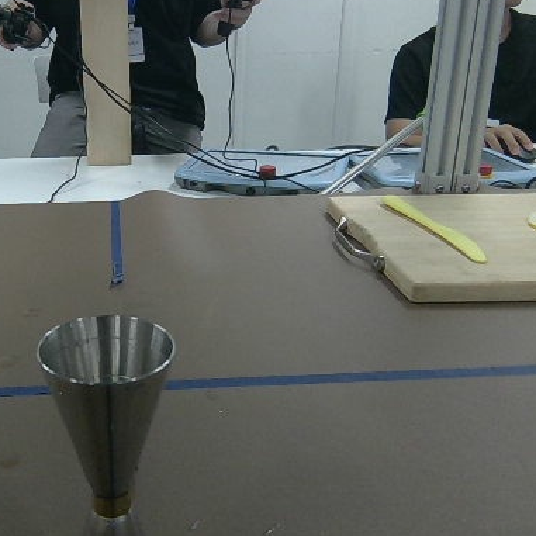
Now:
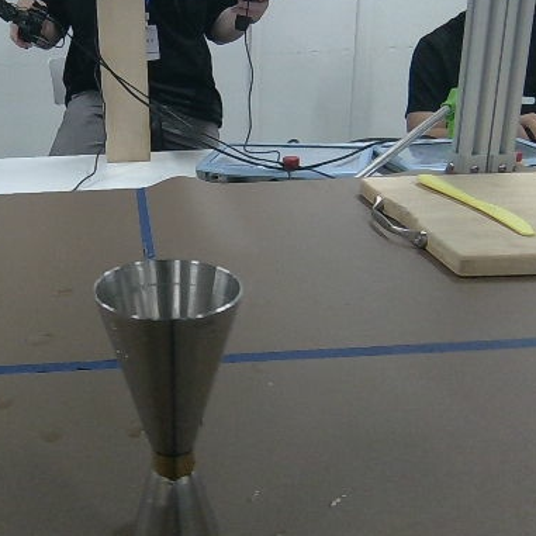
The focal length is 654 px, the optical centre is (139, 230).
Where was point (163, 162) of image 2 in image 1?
[144, 166]
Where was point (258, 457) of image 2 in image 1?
[202, 487]
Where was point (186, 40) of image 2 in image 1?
[171, 42]
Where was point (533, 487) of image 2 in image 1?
[454, 520]
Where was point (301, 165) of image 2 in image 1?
[277, 174]
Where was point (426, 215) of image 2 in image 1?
[386, 239]
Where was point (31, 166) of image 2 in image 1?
[12, 168]
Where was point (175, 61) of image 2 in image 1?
[159, 63]
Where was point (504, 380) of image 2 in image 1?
[440, 411]
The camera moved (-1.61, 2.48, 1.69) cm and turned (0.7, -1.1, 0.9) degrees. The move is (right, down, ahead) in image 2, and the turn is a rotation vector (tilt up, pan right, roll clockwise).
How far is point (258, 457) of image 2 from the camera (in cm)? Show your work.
Match in image 1: (202, 487)
Lens distortion: small
Without the rotation = (202, 487) rotated by (-0.7, 1.1, -0.9) degrees = (219, 496)
Shift in x = 219 − 258 = -39 px
Pixels from centre = 219 − 139 = 80 px
Depth = (focal length × move right − pixels from centre × move ahead) ÷ shift = (654 × (-1.61) − 80 × 1.69) ÷ (-39) = (-1052.94 − 135.2) ÷ (-39) = -1188.14 ÷ (-39) = 30.5 cm
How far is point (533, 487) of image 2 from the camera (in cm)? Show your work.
Match in image 1: (454, 520)
Lens distortion: small
Without the rotation = (454, 520) rotated by (-0.7, 1.1, -0.9) degrees = (476, 527)
Shift in x = 476 − 533 = -57 px
Pixels from centre = 476 − 139 = 337 px
Depth = (focal length × move right − pixels from centre × move ahead) ÷ shift = (654 × (-1.61) − 337 × 1.69) ÷ (-57) = (-1052.94 − 569.53) ÷ (-57) = -1622.47 ÷ (-57) = 28.5 cm
